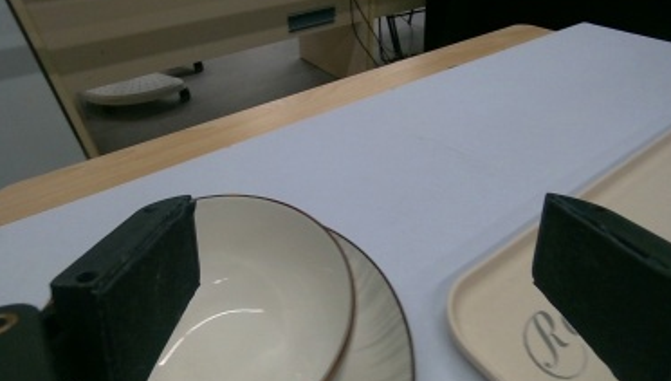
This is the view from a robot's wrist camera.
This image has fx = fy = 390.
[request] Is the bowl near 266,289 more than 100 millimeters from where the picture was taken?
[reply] yes
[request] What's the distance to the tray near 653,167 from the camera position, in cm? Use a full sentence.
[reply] The tray near 653,167 is at a depth of 31.9 centimeters.
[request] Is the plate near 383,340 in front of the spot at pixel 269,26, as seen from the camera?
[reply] yes
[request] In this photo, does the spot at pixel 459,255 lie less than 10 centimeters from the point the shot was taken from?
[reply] no
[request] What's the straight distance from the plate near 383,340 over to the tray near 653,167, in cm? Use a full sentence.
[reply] The actual distance between the plate near 383,340 and the tray near 653,167 is close to 28.2 centimeters.
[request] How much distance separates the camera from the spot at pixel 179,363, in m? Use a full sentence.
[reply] The spot at pixel 179,363 sits 0.195 meters from the camera.
